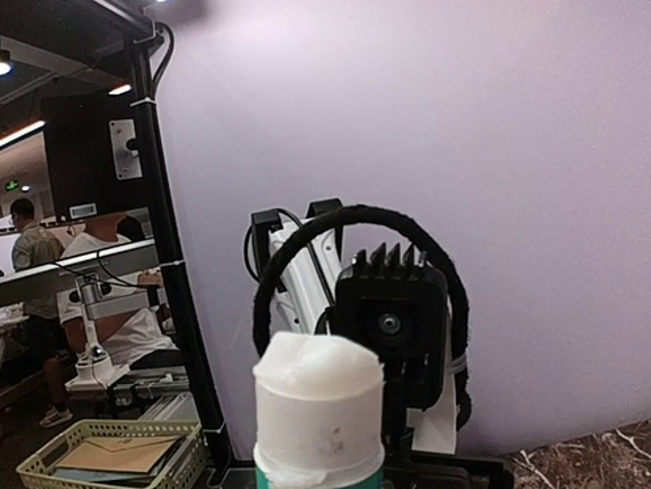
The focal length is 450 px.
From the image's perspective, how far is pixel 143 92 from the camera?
629 millimetres

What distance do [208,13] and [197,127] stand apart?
18.3 centimetres

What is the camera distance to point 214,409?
675 mm

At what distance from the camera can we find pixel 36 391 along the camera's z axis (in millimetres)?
3020

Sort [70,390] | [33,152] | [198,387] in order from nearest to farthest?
[198,387]
[70,390]
[33,152]

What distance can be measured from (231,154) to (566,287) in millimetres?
530

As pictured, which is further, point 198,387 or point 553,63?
point 198,387

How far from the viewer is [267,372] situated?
0.066 m

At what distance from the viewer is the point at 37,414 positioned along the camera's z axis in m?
2.773

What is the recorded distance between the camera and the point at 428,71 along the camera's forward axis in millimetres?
590

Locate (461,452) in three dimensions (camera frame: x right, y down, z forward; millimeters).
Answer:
(220, 330, 643)

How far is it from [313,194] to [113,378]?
88.5cm

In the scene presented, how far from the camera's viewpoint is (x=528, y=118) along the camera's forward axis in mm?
580

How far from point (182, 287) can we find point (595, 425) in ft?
2.318

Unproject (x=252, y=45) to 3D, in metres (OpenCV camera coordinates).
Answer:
(-0.106, -0.294, 0.613)

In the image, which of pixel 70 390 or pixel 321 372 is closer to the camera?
pixel 321 372

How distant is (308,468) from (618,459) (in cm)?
64.9

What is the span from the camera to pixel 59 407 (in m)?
2.836

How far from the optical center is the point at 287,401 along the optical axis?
6.4 cm

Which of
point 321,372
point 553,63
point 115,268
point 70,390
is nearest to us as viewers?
point 321,372

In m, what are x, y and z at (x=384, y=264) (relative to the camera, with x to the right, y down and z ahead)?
(0.019, 0.006, 0.141)

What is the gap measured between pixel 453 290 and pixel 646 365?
0.685m
